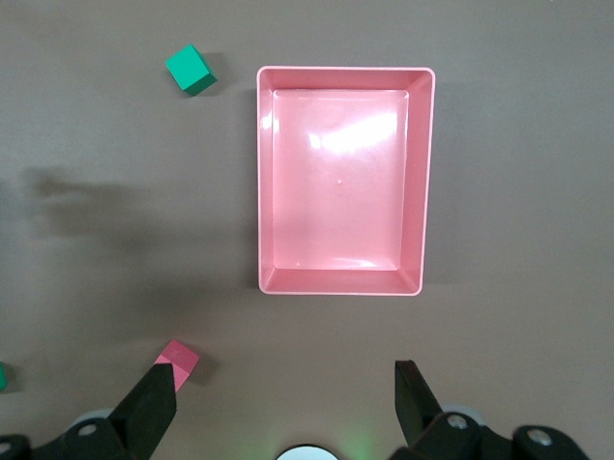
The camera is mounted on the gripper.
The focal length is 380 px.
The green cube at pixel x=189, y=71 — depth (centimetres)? 55.3 cm
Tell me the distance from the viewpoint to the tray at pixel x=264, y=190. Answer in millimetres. 559 mm
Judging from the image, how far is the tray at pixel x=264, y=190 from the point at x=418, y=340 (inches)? 15.2 in
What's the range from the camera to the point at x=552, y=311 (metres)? 0.655 m
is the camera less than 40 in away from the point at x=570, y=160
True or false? true
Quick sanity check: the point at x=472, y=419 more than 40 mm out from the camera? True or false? true
